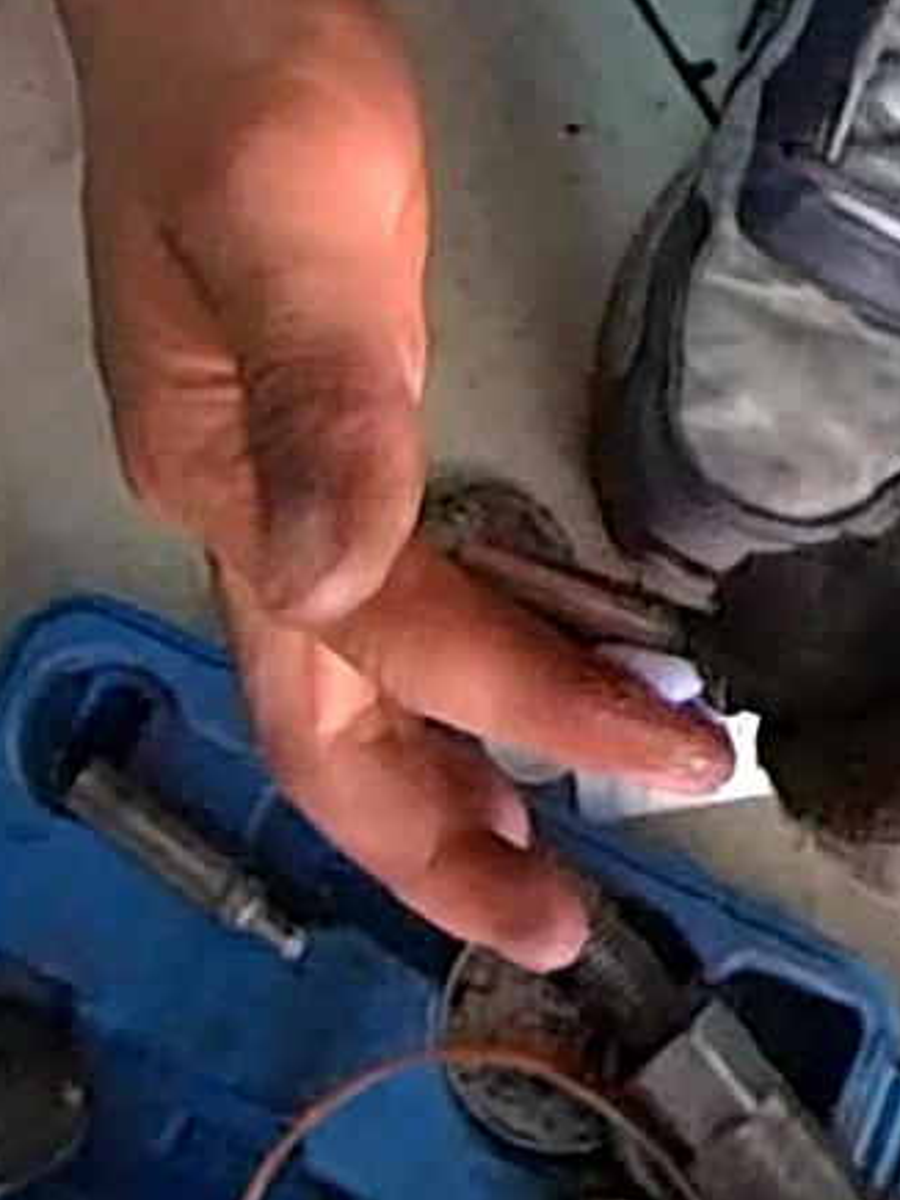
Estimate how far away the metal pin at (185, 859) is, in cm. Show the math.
Endpoints: (74, 776), (306, 949)
Physical size ≈ 5.6 cm
Size in the image = √((306 − 74)² + (949 − 776)²) = 289 px
Focal length ≈ 1880 px
Depth = focal length × physical size / size in the image = 1880 × 5.6 / 289 = 36.4 cm
